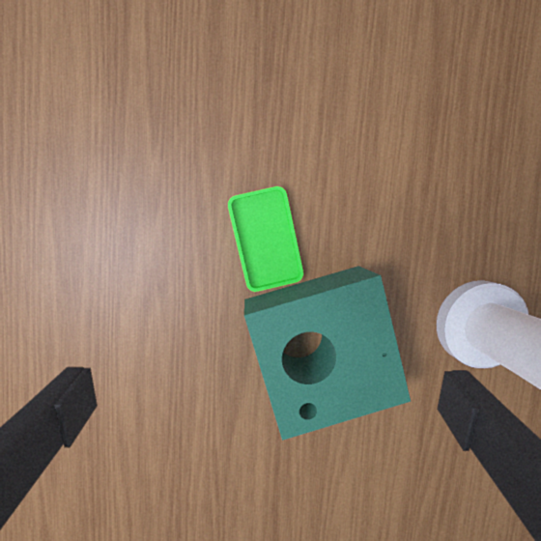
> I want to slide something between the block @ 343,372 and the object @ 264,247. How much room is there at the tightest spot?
4 mm
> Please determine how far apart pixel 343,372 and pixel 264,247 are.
139 mm
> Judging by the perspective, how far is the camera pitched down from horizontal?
81°
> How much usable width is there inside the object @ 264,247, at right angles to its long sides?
51 mm
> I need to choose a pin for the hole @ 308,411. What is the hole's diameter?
16 mm
